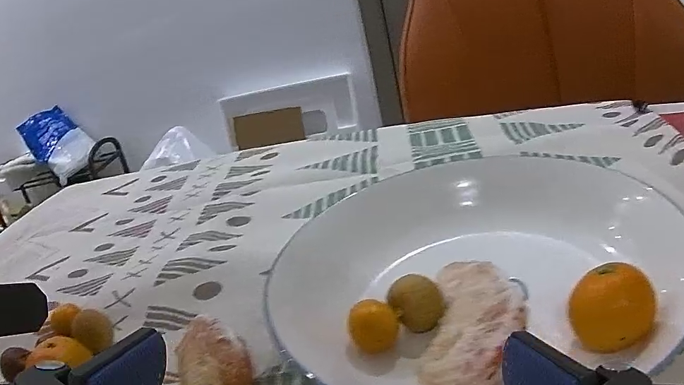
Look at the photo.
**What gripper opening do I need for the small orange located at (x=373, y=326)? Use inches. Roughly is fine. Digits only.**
1

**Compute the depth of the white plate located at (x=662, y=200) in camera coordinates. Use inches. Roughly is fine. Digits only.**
9

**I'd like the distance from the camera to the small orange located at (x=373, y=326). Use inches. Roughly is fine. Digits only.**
9

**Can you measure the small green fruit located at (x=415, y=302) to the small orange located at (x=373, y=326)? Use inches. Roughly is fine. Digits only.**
1

